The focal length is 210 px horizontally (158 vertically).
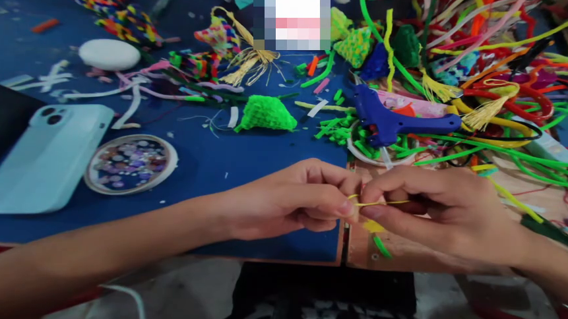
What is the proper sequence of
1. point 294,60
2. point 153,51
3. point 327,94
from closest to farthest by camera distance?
point 327,94
point 294,60
point 153,51

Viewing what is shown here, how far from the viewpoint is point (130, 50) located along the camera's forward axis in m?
0.326

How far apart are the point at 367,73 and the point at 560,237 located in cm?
33.9

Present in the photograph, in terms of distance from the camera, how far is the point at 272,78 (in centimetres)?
29.7

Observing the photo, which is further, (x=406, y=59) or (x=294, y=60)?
(x=294, y=60)

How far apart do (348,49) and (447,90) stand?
148 mm

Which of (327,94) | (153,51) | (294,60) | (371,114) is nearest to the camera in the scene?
(371,114)

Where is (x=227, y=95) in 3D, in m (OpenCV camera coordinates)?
(-0.067, -0.108, 0.291)

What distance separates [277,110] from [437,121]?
0.177 metres

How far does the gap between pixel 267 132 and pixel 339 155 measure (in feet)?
0.312

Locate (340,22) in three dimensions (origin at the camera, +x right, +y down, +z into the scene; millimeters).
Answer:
(74, -239, 266)

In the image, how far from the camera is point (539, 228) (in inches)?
6.65

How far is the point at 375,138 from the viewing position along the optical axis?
21.2cm

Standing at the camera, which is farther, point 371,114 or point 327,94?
point 327,94

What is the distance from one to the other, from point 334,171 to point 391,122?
125 mm

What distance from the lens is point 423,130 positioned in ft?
0.677

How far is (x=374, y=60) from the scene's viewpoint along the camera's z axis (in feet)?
0.825

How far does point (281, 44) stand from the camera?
374 mm

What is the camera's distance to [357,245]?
0.650ft

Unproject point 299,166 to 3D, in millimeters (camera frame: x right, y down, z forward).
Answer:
(12, 7, 155)

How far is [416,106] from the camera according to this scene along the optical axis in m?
0.240

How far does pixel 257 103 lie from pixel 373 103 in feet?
0.411
